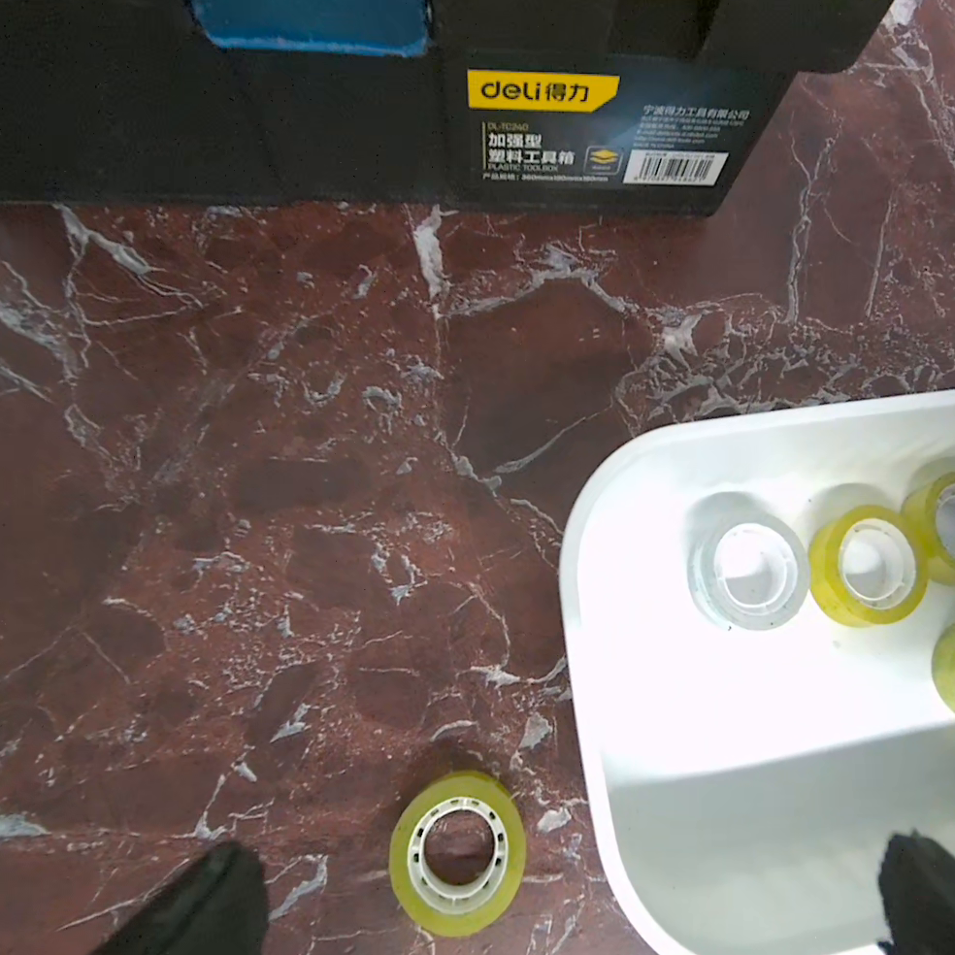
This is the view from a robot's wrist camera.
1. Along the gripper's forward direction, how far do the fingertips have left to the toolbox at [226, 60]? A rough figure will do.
7 in.
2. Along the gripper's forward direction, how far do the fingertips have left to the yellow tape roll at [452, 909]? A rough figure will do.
3 in.
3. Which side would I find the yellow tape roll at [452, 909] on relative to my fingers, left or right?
Left.
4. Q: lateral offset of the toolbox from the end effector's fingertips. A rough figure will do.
Left by 4 in.
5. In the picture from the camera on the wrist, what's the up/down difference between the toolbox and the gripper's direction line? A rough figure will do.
Up by 4 in.
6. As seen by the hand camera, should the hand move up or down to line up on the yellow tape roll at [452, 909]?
Down.
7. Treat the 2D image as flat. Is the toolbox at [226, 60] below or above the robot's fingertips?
Above.
